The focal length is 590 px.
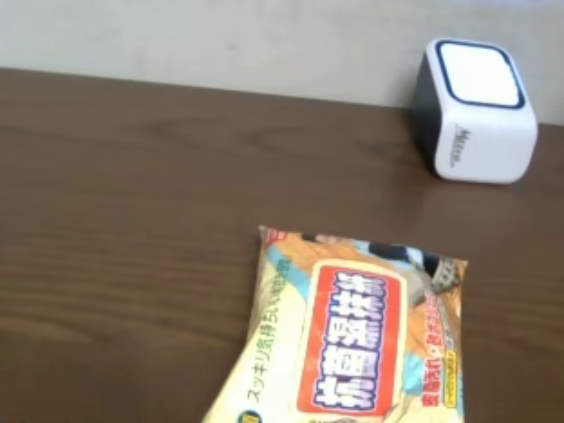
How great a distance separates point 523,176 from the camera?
0.516 metres

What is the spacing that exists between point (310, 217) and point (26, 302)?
0.622 feet

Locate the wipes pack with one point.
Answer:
(335,402)

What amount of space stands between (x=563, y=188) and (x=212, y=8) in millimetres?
345

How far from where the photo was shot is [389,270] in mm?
284

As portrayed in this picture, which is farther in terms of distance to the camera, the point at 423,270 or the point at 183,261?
the point at 183,261

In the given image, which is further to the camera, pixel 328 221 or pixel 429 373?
pixel 328 221

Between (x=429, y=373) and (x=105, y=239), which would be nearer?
(x=429, y=373)

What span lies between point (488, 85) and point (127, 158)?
0.294 meters

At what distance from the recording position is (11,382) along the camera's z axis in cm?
26.9

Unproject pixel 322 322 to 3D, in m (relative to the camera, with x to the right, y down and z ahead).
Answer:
(0.018, 0.049, 0.257)

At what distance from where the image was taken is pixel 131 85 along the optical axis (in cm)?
54.1

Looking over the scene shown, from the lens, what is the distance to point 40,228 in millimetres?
362

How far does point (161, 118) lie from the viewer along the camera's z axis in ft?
1.645

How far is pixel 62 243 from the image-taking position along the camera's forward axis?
1.161ft

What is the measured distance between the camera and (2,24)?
20.23 inches

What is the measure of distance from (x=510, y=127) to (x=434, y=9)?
0.483ft

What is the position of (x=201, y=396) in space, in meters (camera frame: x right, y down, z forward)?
(-0.038, 0.088, 0.277)
